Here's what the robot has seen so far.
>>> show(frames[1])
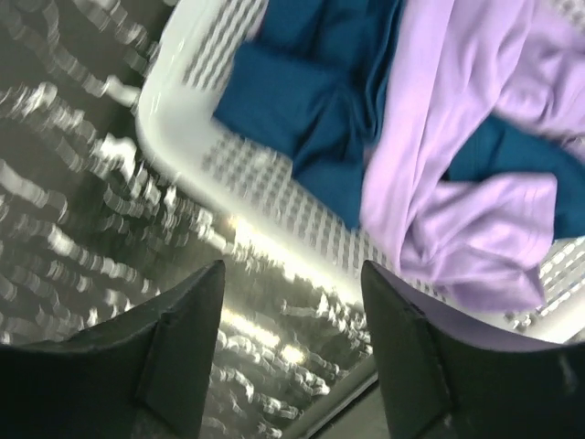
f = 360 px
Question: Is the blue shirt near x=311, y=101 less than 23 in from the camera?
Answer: yes

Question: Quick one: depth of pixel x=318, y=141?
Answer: approximately 10.5 in

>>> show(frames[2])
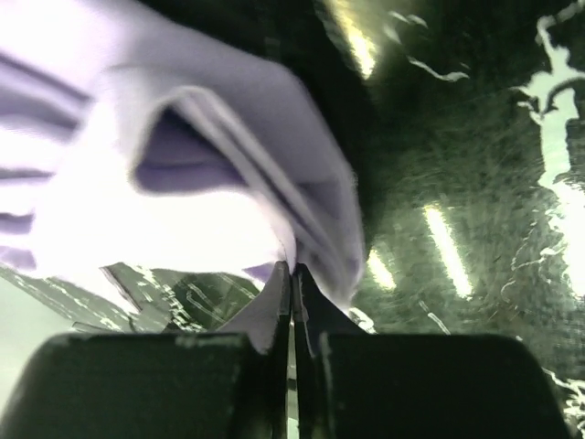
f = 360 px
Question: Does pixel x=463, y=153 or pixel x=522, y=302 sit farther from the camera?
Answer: pixel x=522, y=302

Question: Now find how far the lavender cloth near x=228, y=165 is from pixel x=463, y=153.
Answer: approximately 2.9 in

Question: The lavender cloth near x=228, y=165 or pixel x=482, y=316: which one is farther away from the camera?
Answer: pixel x=482, y=316

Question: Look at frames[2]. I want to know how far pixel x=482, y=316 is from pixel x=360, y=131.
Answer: approximately 4.1 in

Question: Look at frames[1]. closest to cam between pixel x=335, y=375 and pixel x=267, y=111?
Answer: pixel x=267, y=111

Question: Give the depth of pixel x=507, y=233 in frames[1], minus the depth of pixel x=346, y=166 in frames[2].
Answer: 5.9 in

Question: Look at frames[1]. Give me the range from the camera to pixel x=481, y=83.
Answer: approximately 9.3 in

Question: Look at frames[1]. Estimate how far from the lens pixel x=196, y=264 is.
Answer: approximately 15.1 in

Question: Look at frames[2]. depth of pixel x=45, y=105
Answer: approximately 5.8 in

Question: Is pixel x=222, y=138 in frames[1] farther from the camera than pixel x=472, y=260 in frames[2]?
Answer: yes

